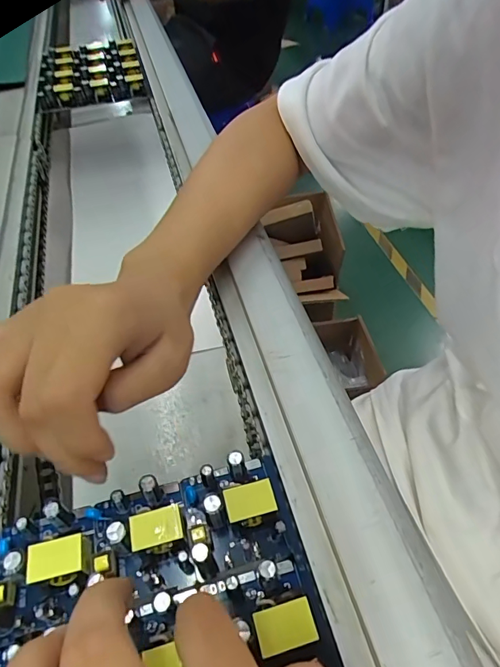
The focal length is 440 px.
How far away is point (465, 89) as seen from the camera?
227 mm

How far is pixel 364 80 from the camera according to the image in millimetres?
271

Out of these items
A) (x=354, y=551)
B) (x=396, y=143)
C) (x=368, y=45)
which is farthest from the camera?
(x=396, y=143)

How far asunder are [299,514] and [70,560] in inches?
3.89

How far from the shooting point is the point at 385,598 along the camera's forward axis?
17.0 cm

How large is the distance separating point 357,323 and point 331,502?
0.776 meters

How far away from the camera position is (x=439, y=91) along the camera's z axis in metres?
0.238

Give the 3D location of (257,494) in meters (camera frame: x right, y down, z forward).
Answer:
(0.003, 0.071, 0.195)

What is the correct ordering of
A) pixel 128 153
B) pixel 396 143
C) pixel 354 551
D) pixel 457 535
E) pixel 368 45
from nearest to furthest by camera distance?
pixel 354 551, pixel 368 45, pixel 396 143, pixel 457 535, pixel 128 153

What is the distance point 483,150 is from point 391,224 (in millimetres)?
124

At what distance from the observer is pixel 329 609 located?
0.573ft

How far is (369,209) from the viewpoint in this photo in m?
0.353

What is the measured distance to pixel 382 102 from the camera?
0.271 metres

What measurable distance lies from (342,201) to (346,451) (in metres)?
0.218

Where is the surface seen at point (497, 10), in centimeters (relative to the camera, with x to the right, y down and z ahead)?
(10.9, -14.2, 19.4)

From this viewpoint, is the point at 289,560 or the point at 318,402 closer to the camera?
the point at 289,560

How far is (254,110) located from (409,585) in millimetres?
338

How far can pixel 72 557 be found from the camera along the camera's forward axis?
7.15 inches

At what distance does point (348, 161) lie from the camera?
1.051 feet

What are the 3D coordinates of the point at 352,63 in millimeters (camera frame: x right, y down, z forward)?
(65, -170, 277)

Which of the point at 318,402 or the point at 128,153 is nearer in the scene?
the point at 318,402

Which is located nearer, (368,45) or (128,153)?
(368,45)

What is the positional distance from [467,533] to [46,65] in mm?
707
